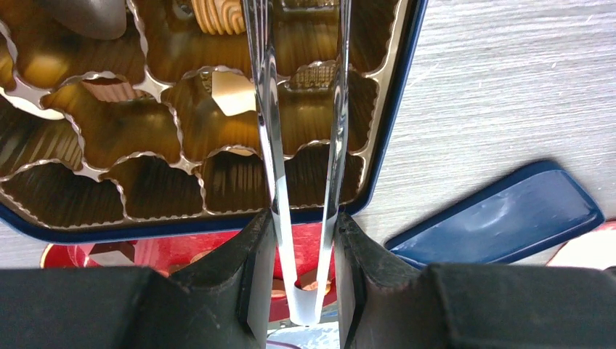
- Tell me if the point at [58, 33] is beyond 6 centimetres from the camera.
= Yes.
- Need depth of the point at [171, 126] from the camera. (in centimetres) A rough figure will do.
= 16
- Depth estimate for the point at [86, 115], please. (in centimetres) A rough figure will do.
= 14
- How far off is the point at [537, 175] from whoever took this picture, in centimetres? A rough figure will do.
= 27
